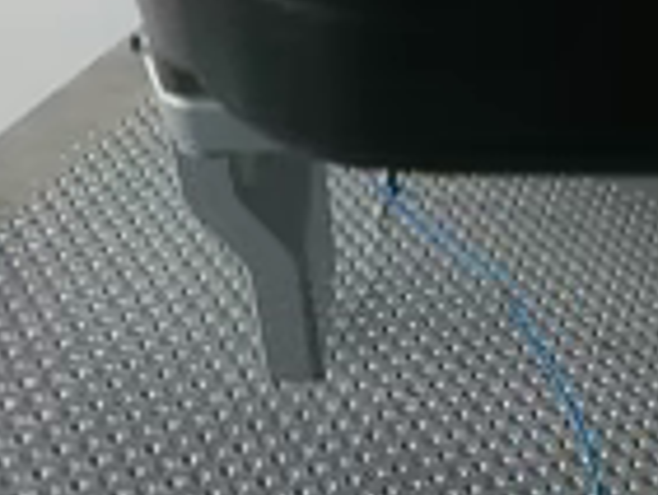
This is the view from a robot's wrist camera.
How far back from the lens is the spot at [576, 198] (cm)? 101.8 centimetres or so.
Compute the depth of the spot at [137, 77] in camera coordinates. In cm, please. I'd say 108.8 centimetres.
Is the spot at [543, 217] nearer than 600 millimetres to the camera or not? no
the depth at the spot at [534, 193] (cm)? About 101.8 centimetres.
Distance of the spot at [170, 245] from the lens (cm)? Maybe 89.3 centimetres.
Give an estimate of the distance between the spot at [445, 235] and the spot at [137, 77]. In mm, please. I'd say 286 millimetres.
